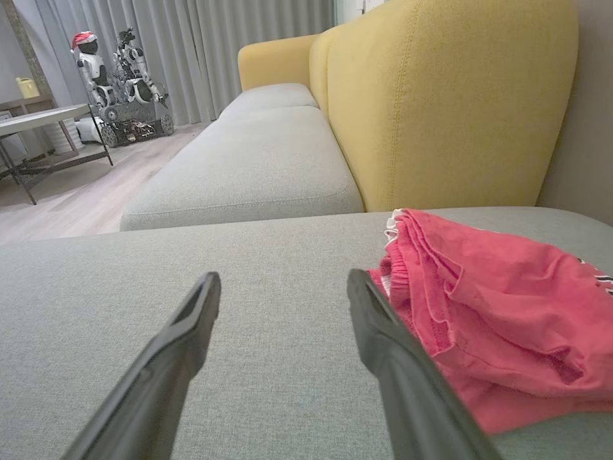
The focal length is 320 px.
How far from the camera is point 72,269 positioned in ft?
1.33

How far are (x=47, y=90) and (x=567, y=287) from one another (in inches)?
150.87

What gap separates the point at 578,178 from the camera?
558mm

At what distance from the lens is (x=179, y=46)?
3332mm

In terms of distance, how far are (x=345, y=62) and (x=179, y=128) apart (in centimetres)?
301.2

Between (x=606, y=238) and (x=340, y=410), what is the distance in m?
0.42

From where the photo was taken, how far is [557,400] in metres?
0.20

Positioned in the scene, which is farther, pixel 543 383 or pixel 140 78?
pixel 140 78

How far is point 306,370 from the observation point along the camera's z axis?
9.63 inches

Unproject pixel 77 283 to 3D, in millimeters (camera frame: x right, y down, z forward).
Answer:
(-290, 68, 369)

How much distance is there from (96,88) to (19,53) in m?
0.68

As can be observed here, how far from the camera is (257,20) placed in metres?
3.29

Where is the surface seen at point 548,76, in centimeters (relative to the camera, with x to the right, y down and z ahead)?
(37.2, -23.5, 52.0)

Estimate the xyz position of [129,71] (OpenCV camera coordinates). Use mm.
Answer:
(-1737, -1555, 3041)

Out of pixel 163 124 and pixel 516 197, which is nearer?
pixel 516 197

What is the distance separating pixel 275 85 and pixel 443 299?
2.67m

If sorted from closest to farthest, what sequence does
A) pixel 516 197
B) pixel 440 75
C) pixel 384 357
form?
pixel 384 357, pixel 440 75, pixel 516 197

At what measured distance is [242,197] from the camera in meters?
0.68

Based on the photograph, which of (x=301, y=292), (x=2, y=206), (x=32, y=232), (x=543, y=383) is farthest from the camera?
(x=2, y=206)

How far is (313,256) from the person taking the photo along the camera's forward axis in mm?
381

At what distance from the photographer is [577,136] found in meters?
0.55

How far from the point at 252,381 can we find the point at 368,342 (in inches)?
7.38

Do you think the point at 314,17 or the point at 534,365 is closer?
the point at 534,365
